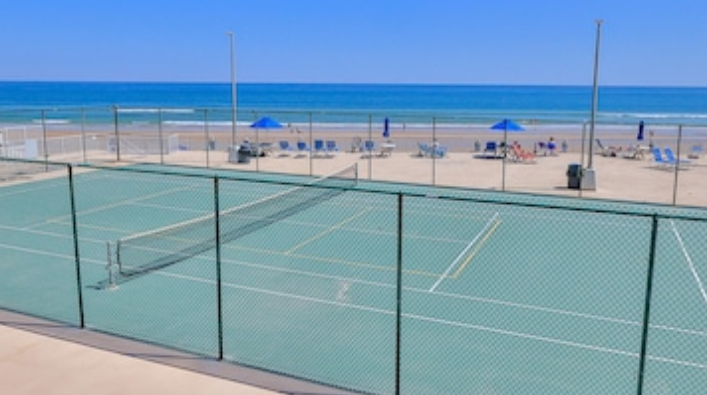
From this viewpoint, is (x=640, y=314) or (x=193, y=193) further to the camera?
(x=193, y=193)

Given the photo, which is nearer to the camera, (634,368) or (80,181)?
(634,368)

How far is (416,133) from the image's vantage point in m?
53.2

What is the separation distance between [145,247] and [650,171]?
23.9 meters

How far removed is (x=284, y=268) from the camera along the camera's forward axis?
13.7m

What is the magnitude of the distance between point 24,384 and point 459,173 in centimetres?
2261

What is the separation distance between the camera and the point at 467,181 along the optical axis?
85.1ft

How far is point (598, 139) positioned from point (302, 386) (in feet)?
127

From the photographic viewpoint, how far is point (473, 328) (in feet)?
34.1

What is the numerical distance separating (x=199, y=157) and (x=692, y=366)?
27592 mm

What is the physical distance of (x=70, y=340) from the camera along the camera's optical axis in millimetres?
9241

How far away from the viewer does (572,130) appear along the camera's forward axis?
191 ft

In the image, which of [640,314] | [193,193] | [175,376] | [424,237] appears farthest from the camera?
[193,193]

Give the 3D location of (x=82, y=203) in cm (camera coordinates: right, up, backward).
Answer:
(-901, -17, -2094)

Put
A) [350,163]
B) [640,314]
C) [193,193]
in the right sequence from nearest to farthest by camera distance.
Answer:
[640,314] < [193,193] < [350,163]

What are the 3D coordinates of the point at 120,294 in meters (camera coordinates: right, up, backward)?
(-4.40, -1.83, -11.93)

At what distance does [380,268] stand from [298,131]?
38698 millimetres

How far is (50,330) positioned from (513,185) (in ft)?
63.4

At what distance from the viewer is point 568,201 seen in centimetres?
2173

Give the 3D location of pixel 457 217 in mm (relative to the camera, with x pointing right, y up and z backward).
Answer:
(3304, -605, -19267)

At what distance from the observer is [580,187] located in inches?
915

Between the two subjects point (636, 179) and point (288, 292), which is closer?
point (288, 292)

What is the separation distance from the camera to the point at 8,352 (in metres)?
8.81
